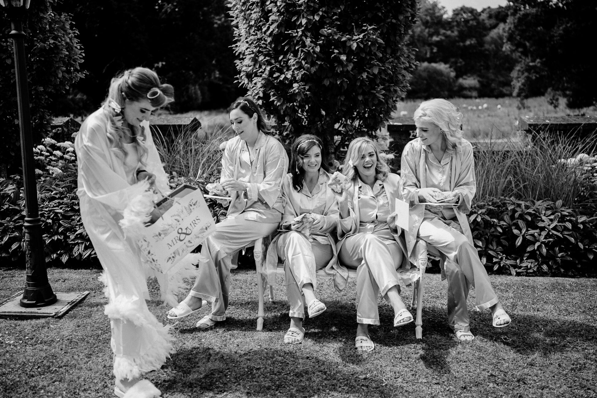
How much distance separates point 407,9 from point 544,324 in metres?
3.39

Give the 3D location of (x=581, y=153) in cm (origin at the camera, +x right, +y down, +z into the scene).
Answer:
(316, -51, 548)

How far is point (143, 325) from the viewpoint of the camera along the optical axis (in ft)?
8.48

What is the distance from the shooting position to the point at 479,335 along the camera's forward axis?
3514 millimetres

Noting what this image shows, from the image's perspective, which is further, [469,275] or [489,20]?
[489,20]

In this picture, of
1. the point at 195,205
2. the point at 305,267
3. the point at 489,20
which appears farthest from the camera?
the point at 489,20

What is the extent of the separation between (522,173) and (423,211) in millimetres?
2222

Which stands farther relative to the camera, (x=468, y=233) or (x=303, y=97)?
(x=303, y=97)

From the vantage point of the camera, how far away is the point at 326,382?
2877mm

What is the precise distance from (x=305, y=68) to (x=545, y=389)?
3520 mm

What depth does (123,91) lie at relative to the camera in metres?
2.61

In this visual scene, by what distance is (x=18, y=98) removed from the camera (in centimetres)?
391

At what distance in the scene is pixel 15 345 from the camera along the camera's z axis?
334 cm

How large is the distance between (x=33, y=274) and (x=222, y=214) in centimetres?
186

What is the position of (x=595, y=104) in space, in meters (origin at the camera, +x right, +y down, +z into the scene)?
(11.86, -3.78, 19.59)

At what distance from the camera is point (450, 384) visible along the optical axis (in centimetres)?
286

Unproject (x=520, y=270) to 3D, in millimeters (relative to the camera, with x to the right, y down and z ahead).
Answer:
(2192, 705, 4832)

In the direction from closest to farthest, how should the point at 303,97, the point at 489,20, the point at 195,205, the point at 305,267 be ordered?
the point at 195,205, the point at 305,267, the point at 303,97, the point at 489,20

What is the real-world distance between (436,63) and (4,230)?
39405mm

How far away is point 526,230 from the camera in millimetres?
4922

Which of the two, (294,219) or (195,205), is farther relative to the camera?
(294,219)

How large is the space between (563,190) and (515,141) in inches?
37.3

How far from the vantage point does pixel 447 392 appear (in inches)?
109
